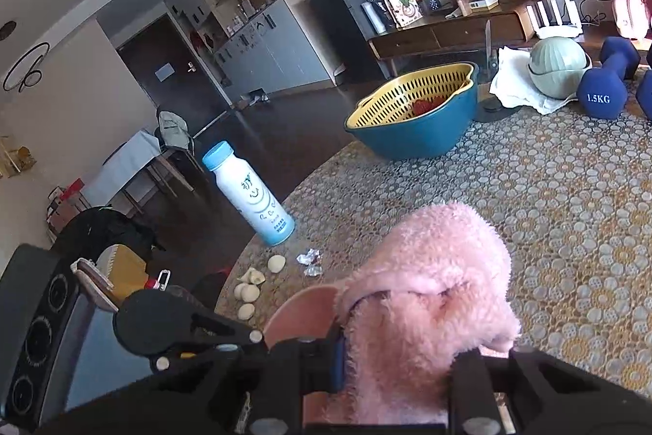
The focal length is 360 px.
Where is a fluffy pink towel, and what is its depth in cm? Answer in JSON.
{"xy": [428, 297], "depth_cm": 9.8}
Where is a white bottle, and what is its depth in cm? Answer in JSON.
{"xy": [239, 183], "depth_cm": 42.8}
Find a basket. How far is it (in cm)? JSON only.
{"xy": [412, 133], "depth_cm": 40.8}
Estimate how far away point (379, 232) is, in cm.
40.1
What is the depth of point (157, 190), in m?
3.533
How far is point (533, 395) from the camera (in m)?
0.063
